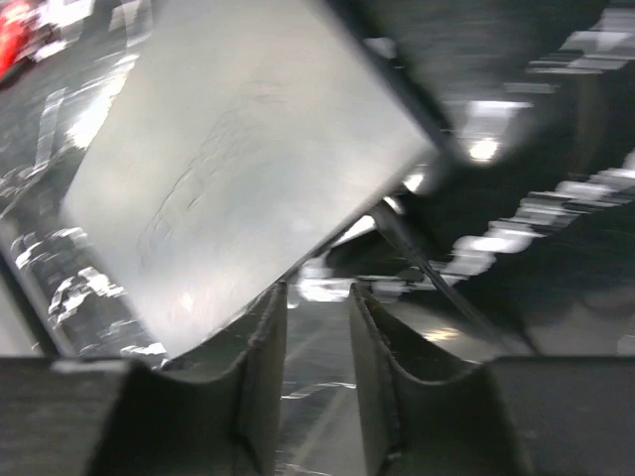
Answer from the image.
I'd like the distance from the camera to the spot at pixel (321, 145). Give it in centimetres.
~14.0 centimetres.
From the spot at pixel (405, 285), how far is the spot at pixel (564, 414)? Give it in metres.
~0.119 metres.
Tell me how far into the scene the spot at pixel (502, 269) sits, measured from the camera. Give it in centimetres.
~13.2 centimetres.
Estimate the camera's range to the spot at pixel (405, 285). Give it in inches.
~5.9 inches.
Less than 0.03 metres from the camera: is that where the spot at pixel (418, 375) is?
No.
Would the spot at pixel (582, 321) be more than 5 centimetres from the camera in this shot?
Yes.
